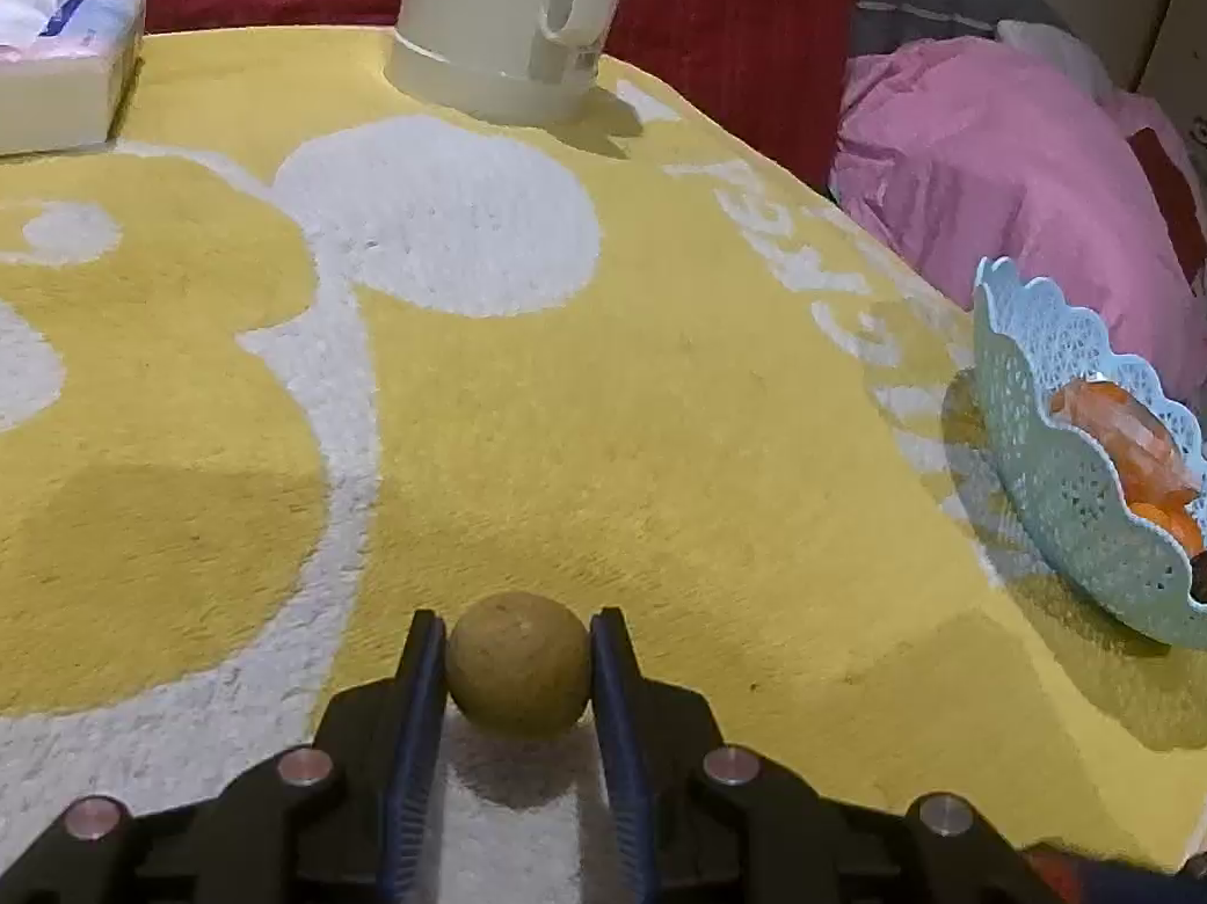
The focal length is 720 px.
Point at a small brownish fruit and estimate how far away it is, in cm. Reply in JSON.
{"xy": [514, 648], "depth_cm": 11.2}
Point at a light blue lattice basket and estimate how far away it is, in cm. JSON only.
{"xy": [1048, 350], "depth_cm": 28.8}
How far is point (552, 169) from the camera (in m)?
0.31
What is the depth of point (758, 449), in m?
0.22
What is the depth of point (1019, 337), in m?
0.28
